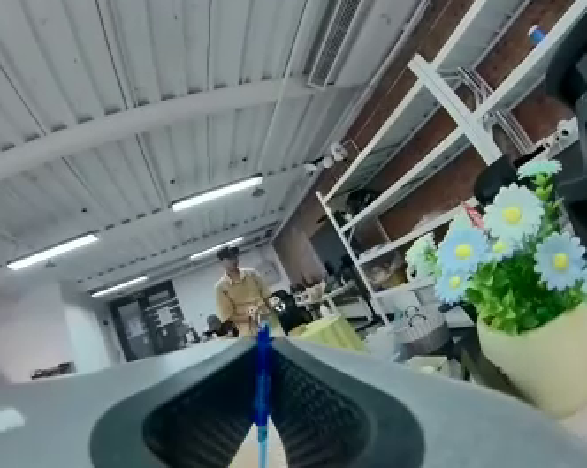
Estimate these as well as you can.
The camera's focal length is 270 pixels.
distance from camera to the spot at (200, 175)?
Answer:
328 centimeters from the camera.
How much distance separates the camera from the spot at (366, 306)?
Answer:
Estimated at 374 centimeters.
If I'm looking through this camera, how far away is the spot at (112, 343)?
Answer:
Somewhere near 460 centimeters.
